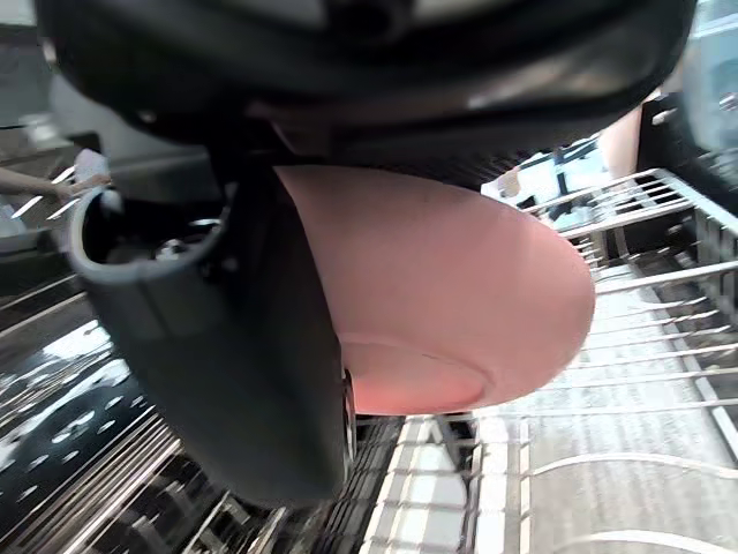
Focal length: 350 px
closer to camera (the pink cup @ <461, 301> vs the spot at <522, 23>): the spot at <522, 23>
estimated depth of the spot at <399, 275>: 9 cm
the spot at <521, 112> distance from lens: 5 cm
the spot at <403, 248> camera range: 8 cm
